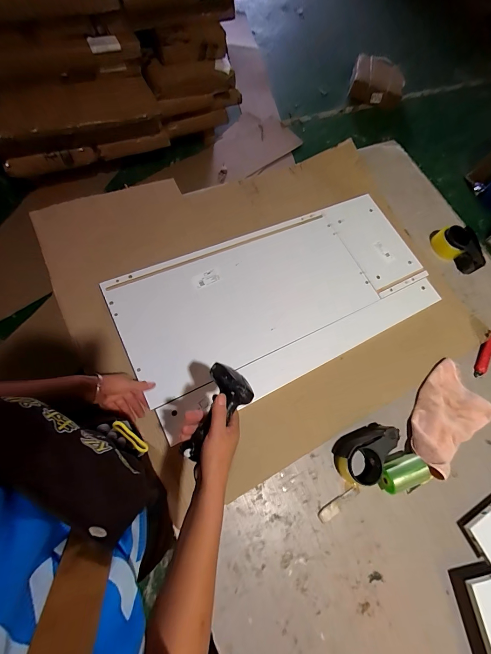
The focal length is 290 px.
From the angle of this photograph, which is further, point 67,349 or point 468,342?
point 67,349

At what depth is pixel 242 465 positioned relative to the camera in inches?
25.02

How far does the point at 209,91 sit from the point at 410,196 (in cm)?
137.1

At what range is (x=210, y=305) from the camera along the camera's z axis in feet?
2.338

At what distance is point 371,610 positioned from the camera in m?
0.580

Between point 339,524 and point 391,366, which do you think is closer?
point 339,524

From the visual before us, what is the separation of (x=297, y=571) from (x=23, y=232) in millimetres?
1676

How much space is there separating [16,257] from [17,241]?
7.4 cm

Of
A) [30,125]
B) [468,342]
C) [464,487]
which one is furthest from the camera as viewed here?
[30,125]

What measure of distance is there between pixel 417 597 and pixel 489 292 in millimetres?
828

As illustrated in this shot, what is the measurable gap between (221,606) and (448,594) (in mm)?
467

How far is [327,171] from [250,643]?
1212mm

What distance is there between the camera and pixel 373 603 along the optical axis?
1.916 feet

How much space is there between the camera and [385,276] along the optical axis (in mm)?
824

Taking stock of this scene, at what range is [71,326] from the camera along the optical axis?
63.0 centimetres

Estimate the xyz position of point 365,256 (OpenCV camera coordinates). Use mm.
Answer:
(349, -206, 841)

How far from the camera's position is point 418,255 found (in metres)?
0.895

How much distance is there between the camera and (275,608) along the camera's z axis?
561 mm

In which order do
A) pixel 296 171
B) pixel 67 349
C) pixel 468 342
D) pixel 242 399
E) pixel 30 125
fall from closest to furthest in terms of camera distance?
pixel 242 399
pixel 468 342
pixel 296 171
pixel 30 125
pixel 67 349

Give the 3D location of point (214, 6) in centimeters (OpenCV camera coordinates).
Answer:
(-16.3, -171.3, 154.7)

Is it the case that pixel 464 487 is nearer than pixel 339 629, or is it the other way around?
pixel 339 629

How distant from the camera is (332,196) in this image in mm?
974

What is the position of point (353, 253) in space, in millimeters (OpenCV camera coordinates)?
(315, -213, 843)
